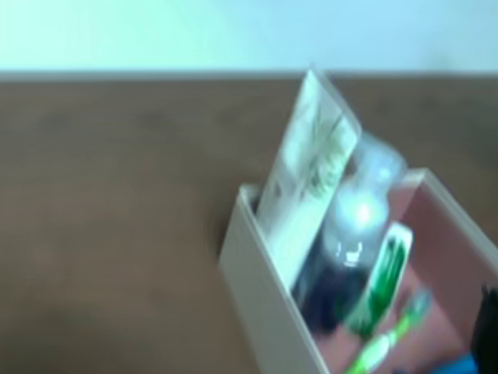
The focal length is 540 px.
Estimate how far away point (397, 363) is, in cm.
43.2
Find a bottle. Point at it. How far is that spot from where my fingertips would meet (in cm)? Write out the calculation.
Where the fingertips would meet: at (203, 320), depth ≈ 9.5 cm
Bottle: at (344, 252), depth ≈ 38.7 cm
Ahead = object depth - fingertip depth = 38.7 - 9.5 = 29.2 cm
Right of the fingertips ≈ 9.9 cm
Down from the fingertips ≈ 5.4 cm
Total distance = √(ahead² + right² + down²) = √(29.2² + 9.9² + 5.4²) = 31.3 cm
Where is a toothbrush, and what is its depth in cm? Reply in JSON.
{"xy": [414, 311], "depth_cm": 46.4}
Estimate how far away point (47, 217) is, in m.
0.49
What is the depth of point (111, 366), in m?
0.39
